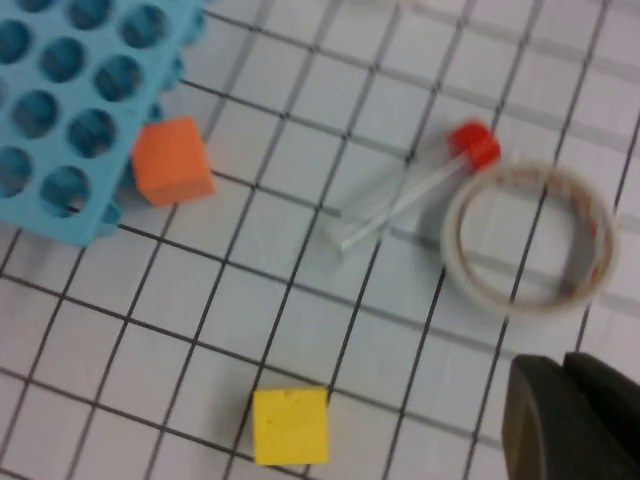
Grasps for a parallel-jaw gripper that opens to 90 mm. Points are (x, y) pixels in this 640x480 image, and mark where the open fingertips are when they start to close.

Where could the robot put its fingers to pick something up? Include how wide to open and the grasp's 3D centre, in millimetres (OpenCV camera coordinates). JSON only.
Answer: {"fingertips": [[436, 192], [494, 210]], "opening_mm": 34, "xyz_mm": [81, -25, 347]}

